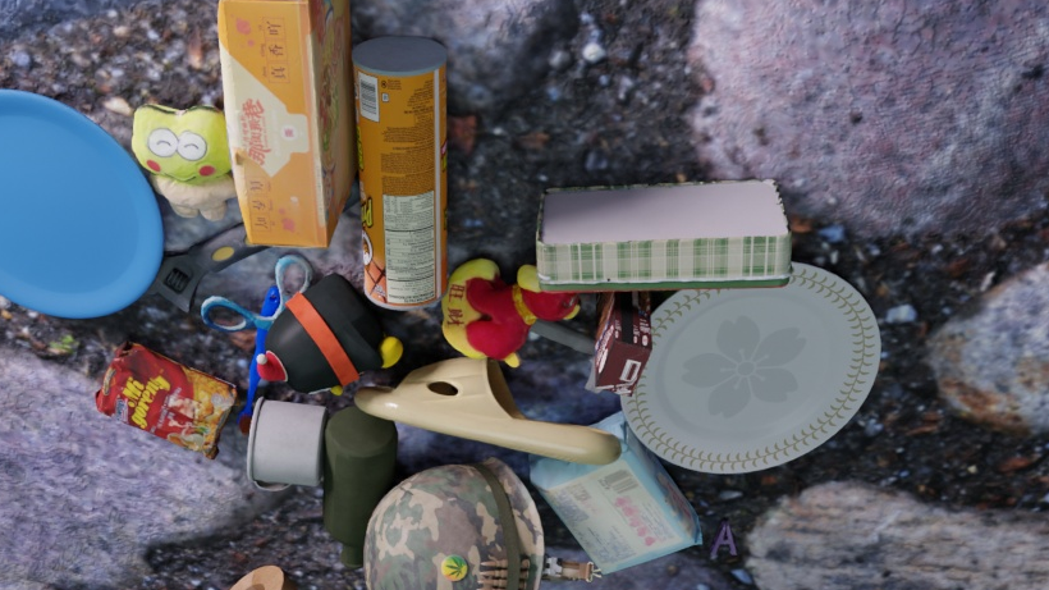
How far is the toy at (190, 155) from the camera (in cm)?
100.2
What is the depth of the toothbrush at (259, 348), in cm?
114.4
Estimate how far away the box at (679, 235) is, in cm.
97.0
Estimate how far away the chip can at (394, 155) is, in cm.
97.6
